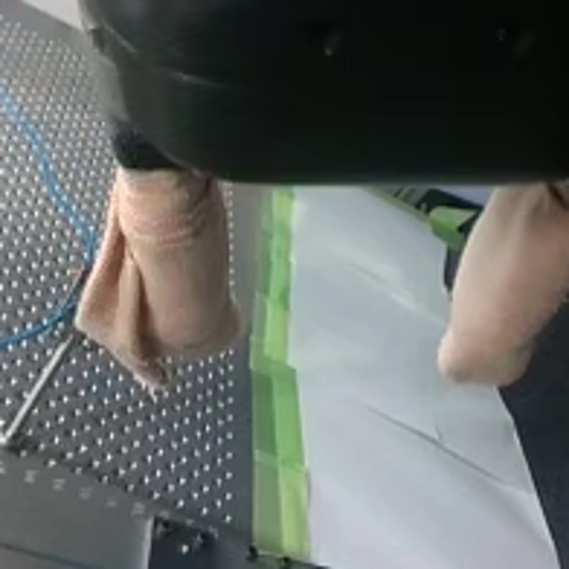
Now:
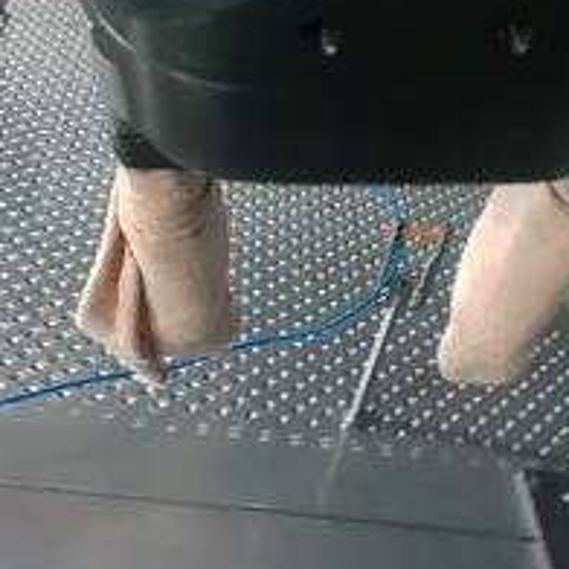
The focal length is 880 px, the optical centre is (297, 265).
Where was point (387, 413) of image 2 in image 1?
[44, 441]
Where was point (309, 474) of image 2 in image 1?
out of view
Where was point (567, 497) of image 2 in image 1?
[185, 550]
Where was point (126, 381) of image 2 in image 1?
out of view
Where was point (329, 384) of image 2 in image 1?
out of view
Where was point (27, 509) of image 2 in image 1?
out of view
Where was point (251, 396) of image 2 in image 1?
out of view
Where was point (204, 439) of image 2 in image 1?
out of view
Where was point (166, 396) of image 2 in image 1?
out of view
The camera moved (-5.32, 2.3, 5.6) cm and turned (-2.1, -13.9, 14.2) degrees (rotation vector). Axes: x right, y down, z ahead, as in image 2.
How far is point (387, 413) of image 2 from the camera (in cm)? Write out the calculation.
Same point in image 1: (44, 441)
Lens distortion: small
Without the rotation = (44, 441) rotated by (2.1, 13.9, -14.2) degrees = (307, 431)
Parallax in x = 307 - 387 = -80 px
Pixels from centre = 307 - 297 = 10 px
Depth = (focal length × move right - pixels from centre × move ahead) / parallax = (880 × (-5.32) - 10 × 5.6) / (-80) = (-4681.6 - 56) / (-80) = -4737.6 / (-80) = 59.2 cm
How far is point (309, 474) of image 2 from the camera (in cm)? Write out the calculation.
Same point in image 1: out of view, so can't triangulate
Depth ≈ 55.0 cm
